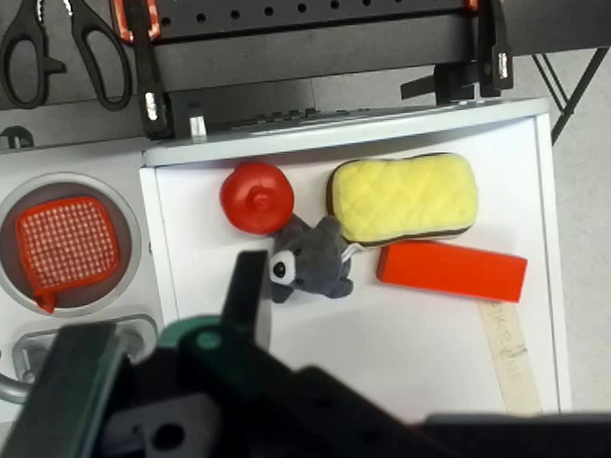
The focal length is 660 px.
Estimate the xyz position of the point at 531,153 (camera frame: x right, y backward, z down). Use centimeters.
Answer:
(14.6, -41.6, -4.9)

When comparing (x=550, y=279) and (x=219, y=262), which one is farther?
(x=550, y=279)

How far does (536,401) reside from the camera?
1.443 ft

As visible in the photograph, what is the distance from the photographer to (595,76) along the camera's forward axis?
1304mm

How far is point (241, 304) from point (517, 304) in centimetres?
33.6

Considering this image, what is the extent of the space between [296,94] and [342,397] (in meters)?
1.088

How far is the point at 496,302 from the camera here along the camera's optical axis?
42.5 cm

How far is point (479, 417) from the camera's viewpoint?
0.100m

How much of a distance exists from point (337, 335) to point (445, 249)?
8.6 cm

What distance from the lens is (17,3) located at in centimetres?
47.1

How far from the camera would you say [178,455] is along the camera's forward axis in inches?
4.64

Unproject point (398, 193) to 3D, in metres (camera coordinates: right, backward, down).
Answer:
(0.051, -0.358, -0.020)

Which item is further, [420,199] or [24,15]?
[24,15]

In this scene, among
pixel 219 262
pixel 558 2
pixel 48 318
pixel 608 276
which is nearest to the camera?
pixel 219 262

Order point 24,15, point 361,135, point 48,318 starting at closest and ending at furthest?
point 361,135
point 24,15
point 48,318

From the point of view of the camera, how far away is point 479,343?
16.87 inches

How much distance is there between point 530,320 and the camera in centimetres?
43.0

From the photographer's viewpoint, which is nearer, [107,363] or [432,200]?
[107,363]

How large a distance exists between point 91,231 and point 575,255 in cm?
100.1

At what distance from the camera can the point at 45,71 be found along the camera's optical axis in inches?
18.83

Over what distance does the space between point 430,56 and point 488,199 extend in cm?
16.9

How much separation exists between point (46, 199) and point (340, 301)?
469 millimetres

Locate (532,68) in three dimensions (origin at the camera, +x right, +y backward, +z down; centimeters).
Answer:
(45.8, -129.4, -32.4)
